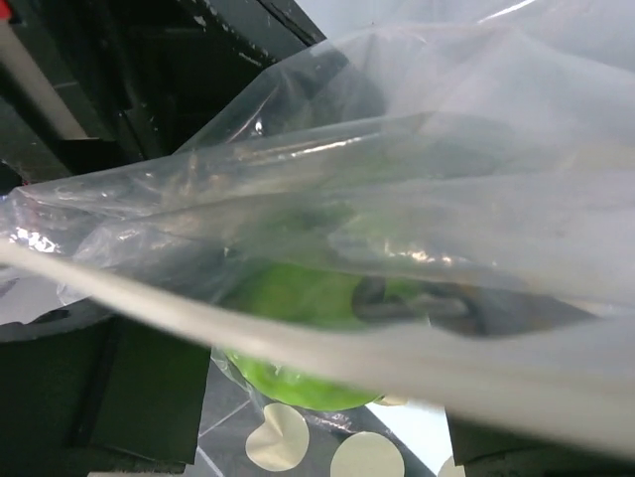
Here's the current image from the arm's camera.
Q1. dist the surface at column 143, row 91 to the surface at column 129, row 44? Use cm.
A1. 1.0 centimeters

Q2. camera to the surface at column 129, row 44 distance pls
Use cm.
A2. 7.4 centimeters

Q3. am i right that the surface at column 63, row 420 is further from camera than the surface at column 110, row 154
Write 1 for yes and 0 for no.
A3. 0

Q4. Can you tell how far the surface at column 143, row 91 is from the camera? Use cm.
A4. 8.1 centimeters

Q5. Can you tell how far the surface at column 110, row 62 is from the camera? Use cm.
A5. 7.3 centimeters

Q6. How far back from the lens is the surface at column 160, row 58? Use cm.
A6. 8.0 centimeters

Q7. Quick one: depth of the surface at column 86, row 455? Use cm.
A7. 6.7 centimeters

